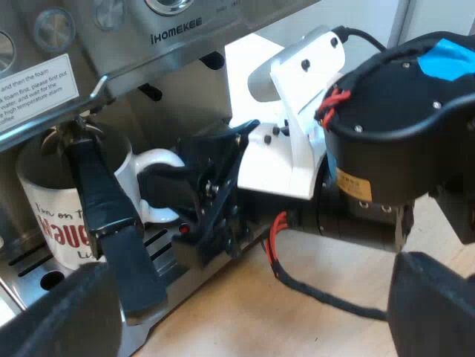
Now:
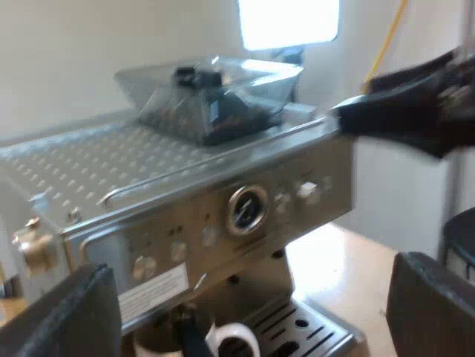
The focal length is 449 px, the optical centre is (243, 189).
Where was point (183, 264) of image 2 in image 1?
[66, 55]
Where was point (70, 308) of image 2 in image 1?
on the gripper
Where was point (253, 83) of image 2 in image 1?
out of view
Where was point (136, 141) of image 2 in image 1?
out of view
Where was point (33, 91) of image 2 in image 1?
out of view
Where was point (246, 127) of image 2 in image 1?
out of view
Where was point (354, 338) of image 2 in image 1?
hidden
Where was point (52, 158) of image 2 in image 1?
out of view
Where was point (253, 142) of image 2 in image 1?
out of view
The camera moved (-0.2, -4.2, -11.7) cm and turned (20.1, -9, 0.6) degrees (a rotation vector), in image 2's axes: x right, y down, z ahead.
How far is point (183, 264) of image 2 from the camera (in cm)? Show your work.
Same point in image 1: (66, 55)
Lens distortion: small
Without the rotation = (66, 55) rotated by (-20.1, 9, -0.6) degrees = (148, 220)
Disparity in y = 220 − 264 = -44 px
Pixels from centre = 220 − 189 = 31 px
Depth = (focal length × move down − pixels from centre × move ahead) / disparity = (449 × (-4.2) − 31 × (-11.7)) / (-44) = (-1885.8 − (-362.7)) / (-44) = -1523.1 / (-44) = 34.6 cm
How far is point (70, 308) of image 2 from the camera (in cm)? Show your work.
Same point in image 1: it moves with the camera, so can't triangulate
Estimated depth ≈ 9.0 cm
